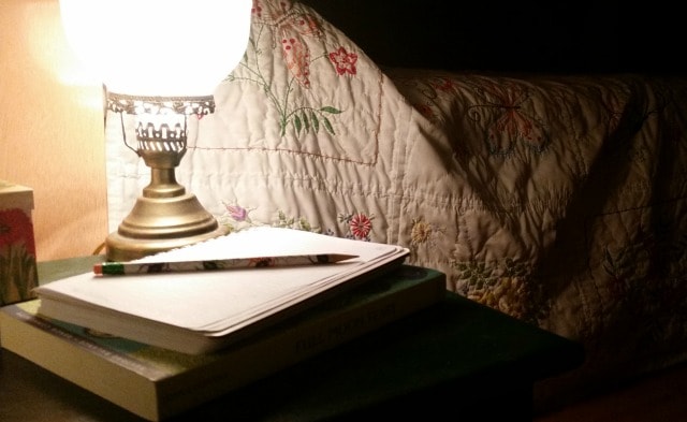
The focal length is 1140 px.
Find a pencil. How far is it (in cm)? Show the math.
Position in the image: (214, 264)
Edges: (93, 271), (355, 256)
Size in the image = sqrt((355 - 93)^2 + (271 - 256)^2) = 262 px
True size: about 17.2 cm
Distance = focal length * true size / size in the image = 1140 * 17.2 / 262 = 74.8 cm
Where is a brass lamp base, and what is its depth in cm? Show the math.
Position in the image: (161, 228)
Edges: (105, 243), (210, 214)
Size in the image = sqrt((210 - 105)^2 + (243 - 214)^2) = 109 px
True size: about 8.4 cm
Distance = focal length * true size / size in the image = 1140 * 8.4 / 109 = 87.9 cm
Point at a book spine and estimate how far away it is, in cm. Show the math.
Position in the image: (295, 346)
Edges: (162, 402), (443, 284)
Size in the image = sqrt((443 - 162)^2 + (402 - 284)^2) = 305 px
True size: about 18.6 cm
Distance = focal length * true size / size in the image = 1140 * 18.6 / 305 = 69.5 cm
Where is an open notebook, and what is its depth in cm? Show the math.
Position in the image: (216, 291)
Edges: (39, 314), (406, 256)
Size in the image = sqrt((406 - 39)^2 + (314 - 256)^2) = 372 px
True size: about 23.0 cm
Distance = focal length * true size / size in the image = 1140 * 23.0 / 372 = 70.5 cm
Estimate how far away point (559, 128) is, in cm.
127.0
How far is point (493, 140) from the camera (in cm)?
121.3
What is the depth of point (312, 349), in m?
0.711
